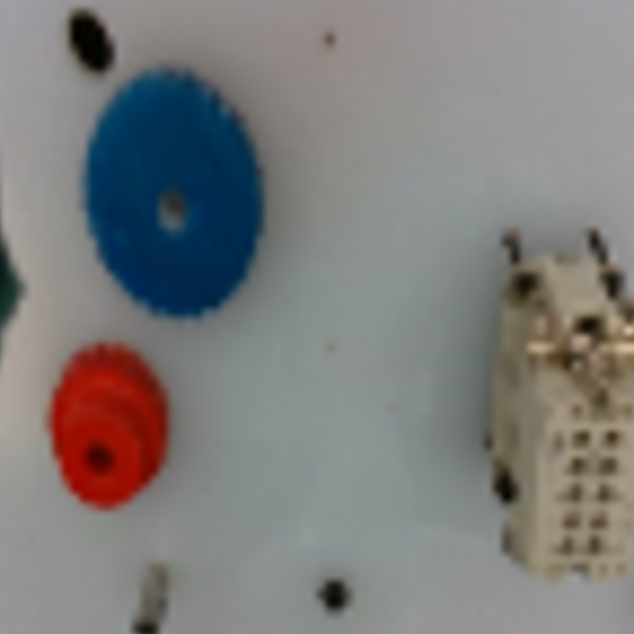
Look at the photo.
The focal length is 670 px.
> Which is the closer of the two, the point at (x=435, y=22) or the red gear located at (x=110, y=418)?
point at (x=435, y=22)
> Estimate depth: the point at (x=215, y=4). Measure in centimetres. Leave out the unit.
29.0
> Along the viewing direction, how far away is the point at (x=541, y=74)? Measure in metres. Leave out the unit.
0.288
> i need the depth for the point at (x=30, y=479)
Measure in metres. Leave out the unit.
0.374
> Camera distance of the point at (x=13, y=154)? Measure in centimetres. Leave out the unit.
32.6
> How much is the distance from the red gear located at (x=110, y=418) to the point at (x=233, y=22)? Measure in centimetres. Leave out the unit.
20.4
